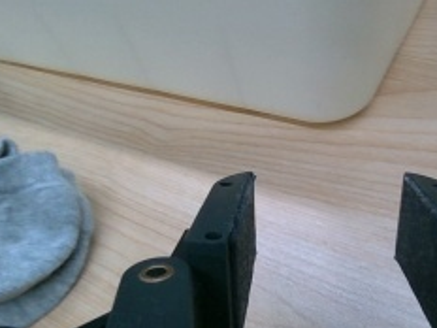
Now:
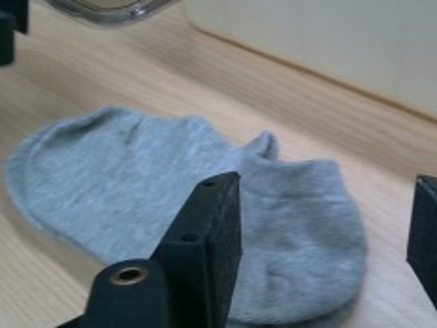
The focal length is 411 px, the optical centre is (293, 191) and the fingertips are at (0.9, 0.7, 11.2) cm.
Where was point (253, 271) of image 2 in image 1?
out of view
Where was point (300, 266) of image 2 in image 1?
[20, 254]
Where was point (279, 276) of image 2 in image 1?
out of view
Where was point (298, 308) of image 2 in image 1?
out of view
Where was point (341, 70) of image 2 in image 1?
[104, 70]
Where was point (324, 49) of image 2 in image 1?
[81, 53]
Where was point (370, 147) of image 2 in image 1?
[128, 136]
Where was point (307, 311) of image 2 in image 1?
[8, 291]
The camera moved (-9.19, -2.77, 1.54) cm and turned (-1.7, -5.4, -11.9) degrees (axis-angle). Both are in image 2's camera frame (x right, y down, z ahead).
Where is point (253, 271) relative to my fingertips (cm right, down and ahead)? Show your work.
Same point in image 1: out of view, so can't triangulate
Depth by eye ≈ 14.3 cm
Right of the camera = (x − centre x) × depth / focal length = (253 − 293) × 14.3 / 411 = -1.4 cm
Down from the camera = (y − centre y) × depth / focal length = (271 − 191) × 14.3 / 411 = 2.8 cm
From the fingertips = (right, down, depth) − fingertips = (-1.4, 2.8, 14.3) − (0.9, 0.7, 11.2) = (-2.3, 2.1, 3.1) cm
Would the fingertips close on that exact spot? no
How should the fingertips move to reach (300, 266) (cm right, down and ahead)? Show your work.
Same point in image 1: (20, 254)
Lens distortion: small
Without the rotation = (20, 254) rotated by (1.7, 5.4, 11.9) degrees = (68, 188)
Shift in x = 68 − 300 = -232 px
Pixels from centre = 68 − 293 = -225 px
Depth = (focal length × move right − pixels from centre × move ahead) / shift = (411 × (-9.19) − (-225) × 1.54) / (-232) = (-3777.09 − (-346.5)) / (-232) = -3430.59 / (-232) = 14.8 cm
Right of the camera = (x − centre x) × depth / focal length = (300 − 293) × 14.8 / 411 = 0.3 cm
Down from the camera = (y − centre y) × depth / focal length = (266 − 191) × 14.8 / 411 = 2.7 cm
From the fingertips = (right, down, depth) − fingertips = (0.3, 2.7, 14.8) − (0.9, 0.7, 11.2) = (-0.6, 2.0, 3.6) cm
Would the fingertips close on that exact spot? no
